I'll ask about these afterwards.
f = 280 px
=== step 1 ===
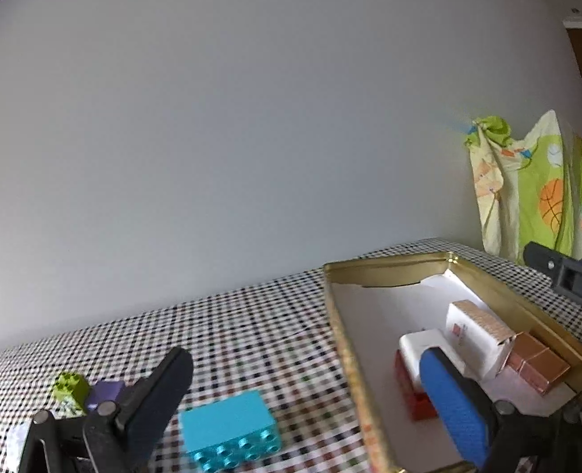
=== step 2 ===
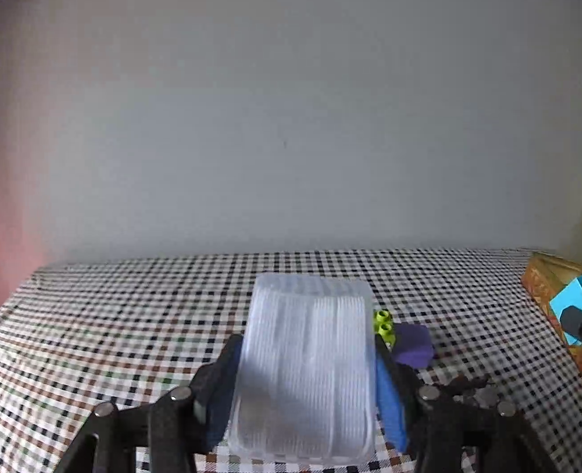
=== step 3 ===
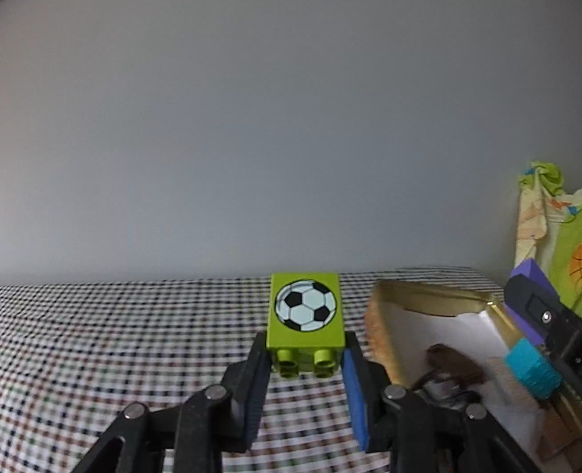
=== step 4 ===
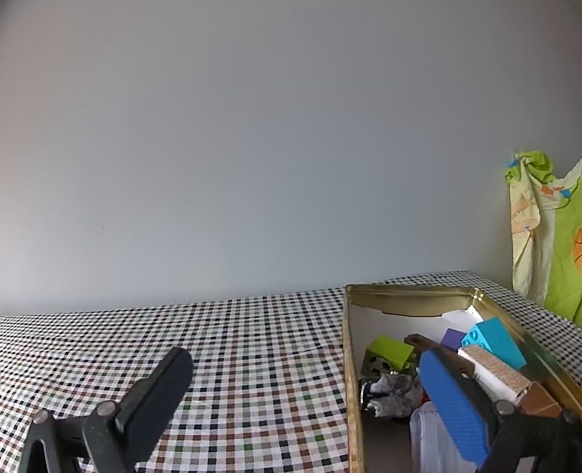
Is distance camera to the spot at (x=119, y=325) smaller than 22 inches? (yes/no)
Yes
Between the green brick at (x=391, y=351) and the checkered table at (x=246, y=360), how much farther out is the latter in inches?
2.1 inches
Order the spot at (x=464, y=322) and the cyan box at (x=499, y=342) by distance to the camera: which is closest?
The cyan box at (x=499, y=342)
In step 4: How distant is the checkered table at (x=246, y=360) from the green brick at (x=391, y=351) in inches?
5.9 inches
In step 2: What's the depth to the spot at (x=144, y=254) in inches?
14.9 inches
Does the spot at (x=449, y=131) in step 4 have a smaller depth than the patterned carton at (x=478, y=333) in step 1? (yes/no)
No
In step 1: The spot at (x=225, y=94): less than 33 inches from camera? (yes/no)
Yes
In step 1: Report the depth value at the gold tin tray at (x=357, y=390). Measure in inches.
6.4 inches
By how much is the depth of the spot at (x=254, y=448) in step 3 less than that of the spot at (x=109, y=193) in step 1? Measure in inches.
7.9 inches
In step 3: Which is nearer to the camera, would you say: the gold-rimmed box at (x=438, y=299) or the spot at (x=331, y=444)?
The spot at (x=331, y=444)
